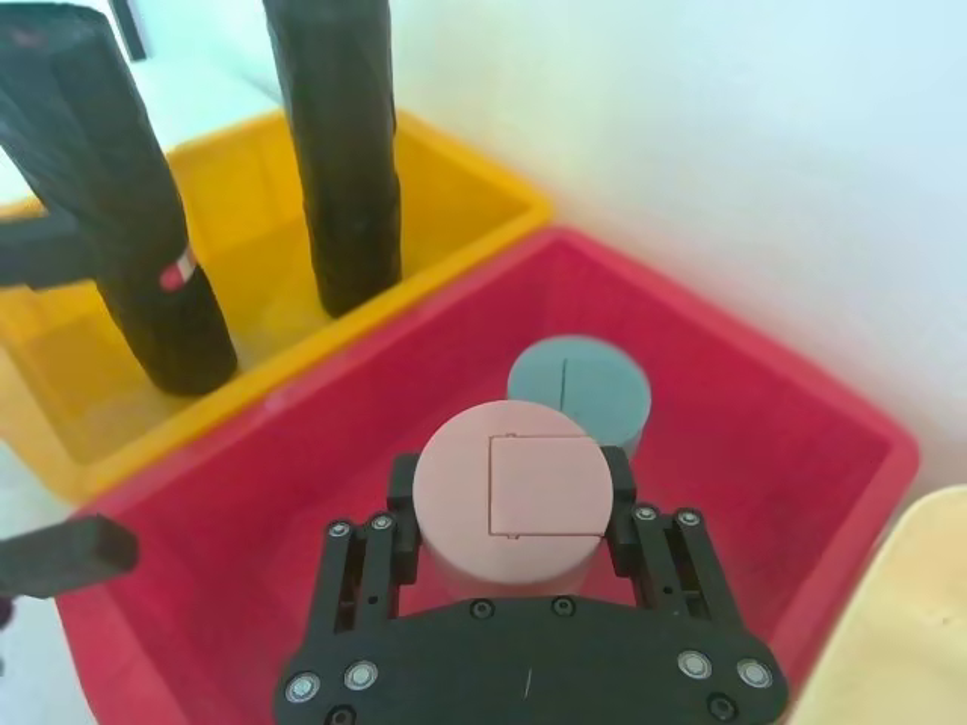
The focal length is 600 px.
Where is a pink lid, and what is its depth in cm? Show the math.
Location: (511, 487)
Endpoints: (414, 498), (611, 498)
Apparent span = 611 - 414 = 197 px
True span ~ 4.8 cm
Distance = focal length * true span / apparent span = 600 * 4.8 / 197 = 14.6 cm
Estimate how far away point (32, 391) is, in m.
0.208
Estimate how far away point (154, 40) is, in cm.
65.0
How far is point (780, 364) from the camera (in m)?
0.233
